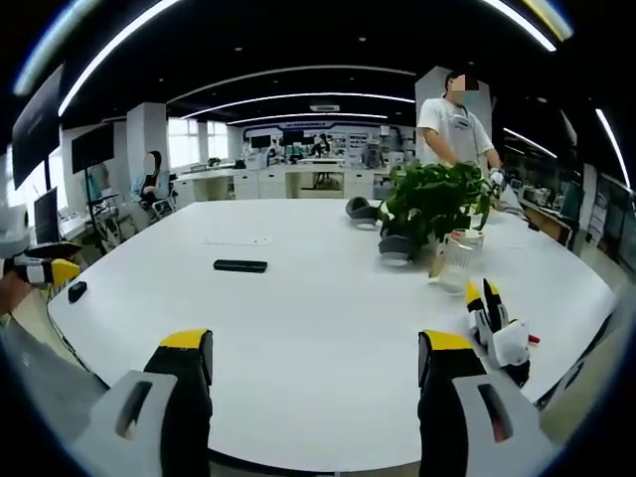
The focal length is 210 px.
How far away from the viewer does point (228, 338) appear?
0.318 m

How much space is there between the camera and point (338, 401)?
22.0 cm

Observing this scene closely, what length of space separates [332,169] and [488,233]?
6.542 feet

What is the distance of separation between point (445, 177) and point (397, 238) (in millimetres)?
240

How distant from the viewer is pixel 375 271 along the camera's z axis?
0.513m

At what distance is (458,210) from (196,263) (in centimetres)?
75.4

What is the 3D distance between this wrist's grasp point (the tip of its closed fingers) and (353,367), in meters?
0.207

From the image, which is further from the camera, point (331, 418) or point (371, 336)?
point (371, 336)

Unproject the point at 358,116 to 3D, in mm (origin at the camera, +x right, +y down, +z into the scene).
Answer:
(922, -2699, 4005)

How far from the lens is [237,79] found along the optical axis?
2.206m

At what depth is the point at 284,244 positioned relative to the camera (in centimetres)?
65.2

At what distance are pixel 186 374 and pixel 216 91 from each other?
3.732m

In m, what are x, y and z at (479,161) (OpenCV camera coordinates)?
(0.991, -0.472, 0.925)

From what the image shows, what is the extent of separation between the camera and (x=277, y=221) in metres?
0.850

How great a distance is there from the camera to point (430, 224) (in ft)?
1.633

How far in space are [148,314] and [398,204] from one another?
701mm

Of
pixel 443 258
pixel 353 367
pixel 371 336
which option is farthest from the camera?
pixel 443 258

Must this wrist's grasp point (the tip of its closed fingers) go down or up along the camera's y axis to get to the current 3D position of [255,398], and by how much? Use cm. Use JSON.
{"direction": "down", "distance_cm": 16.5}

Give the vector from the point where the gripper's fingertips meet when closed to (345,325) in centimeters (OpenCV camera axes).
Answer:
(4.1, 10.1, 22.8)

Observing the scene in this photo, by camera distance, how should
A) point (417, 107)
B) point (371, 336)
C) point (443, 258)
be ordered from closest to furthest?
point (371, 336) → point (443, 258) → point (417, 107)

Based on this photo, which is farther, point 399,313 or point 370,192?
point 370,192

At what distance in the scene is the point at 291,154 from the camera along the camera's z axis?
151.74 inches

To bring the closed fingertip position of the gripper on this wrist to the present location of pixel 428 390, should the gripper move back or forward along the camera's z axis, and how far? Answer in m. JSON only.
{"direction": "back", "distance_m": 0.066}

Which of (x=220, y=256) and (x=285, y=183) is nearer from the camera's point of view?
(x=220, y=256)

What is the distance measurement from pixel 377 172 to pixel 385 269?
196.0 centimetres

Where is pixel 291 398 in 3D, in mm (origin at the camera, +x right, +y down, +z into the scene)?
(-34, 219, 225)

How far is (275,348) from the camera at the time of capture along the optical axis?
307 mm
